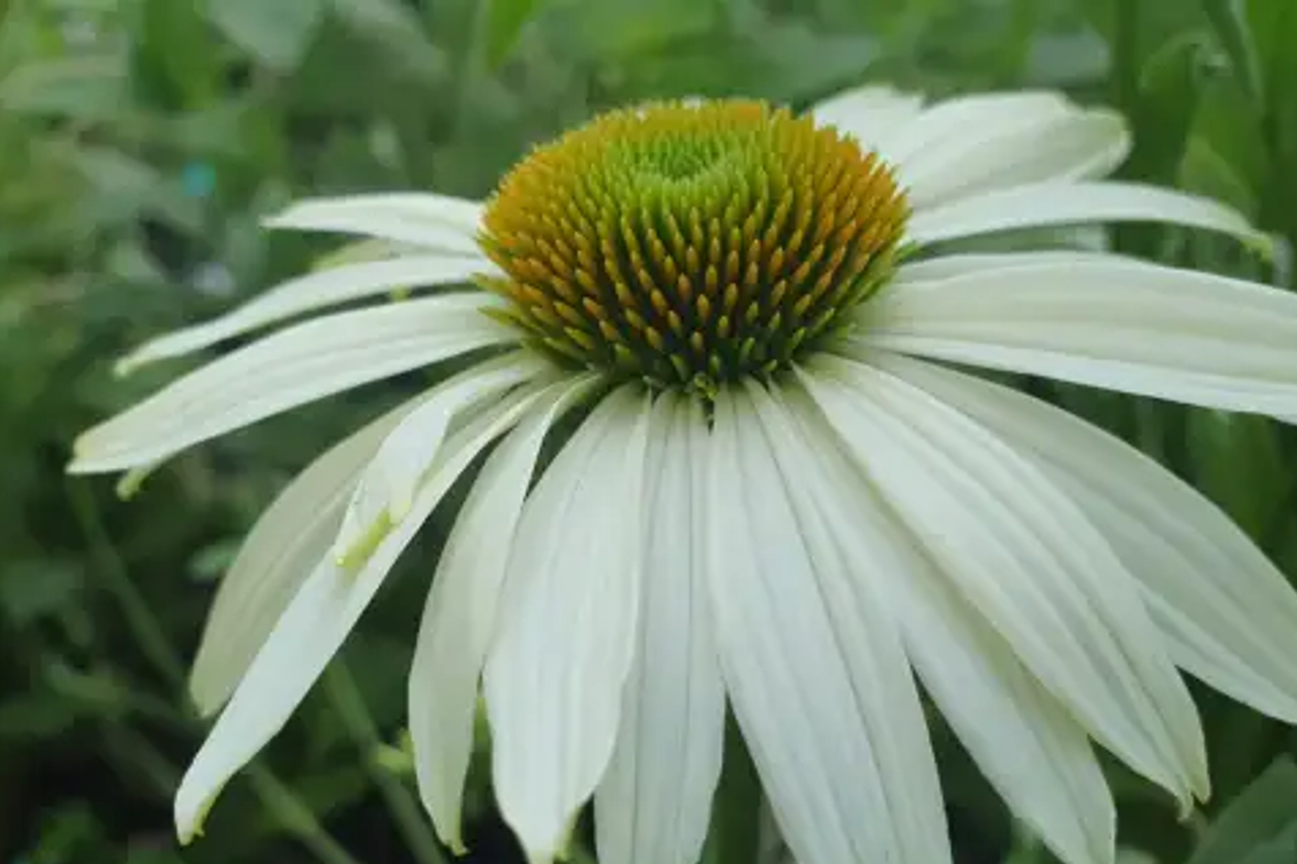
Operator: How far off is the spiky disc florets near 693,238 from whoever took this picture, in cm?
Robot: 18.5cm
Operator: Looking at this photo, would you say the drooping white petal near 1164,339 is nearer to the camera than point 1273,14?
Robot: yes
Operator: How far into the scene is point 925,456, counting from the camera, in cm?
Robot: 16.0cm
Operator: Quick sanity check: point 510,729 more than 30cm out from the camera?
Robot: no
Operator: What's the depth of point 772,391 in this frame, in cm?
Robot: 17.5cm
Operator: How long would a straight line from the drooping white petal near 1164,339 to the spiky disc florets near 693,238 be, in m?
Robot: 0.039m
